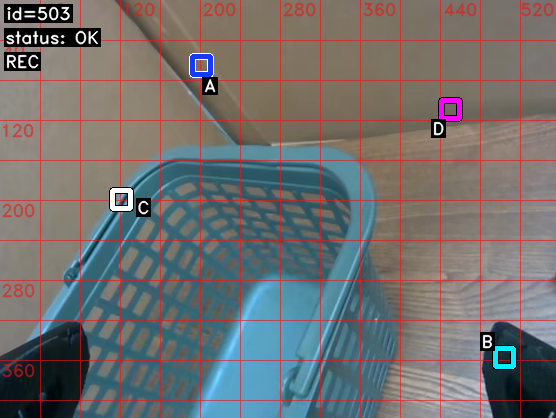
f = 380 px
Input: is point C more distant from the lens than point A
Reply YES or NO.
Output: NO
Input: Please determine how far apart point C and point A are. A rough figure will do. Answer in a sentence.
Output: The 3D distance between point C and point A comes to 391 millimetres.
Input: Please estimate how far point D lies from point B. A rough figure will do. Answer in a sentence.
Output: The 3D distance between point D and point B comes to 597 millimetres.
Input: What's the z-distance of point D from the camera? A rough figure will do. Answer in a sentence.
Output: The depth of point D is 599 millimetres.
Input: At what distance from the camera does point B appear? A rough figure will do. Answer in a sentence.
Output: Seen from the camera, point B lies at a depth of 80 millimetres.
